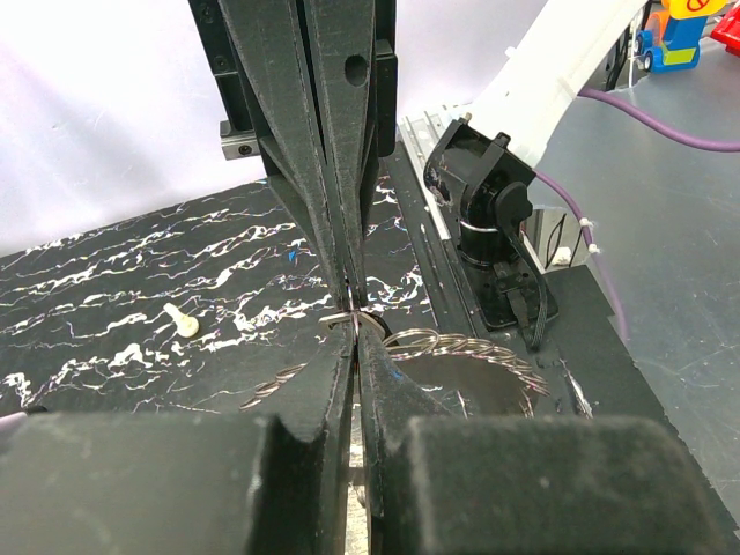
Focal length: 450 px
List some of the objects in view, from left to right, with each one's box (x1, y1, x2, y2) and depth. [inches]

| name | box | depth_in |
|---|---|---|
| small cream plastic piece | [164, 303, 199, 339] | 20.1 |
| small cream plastic piece | [552, 246, 572, 266] | 18.6 |
| colorful toy truck | [635, 0, 727, 73] | 22.9 |

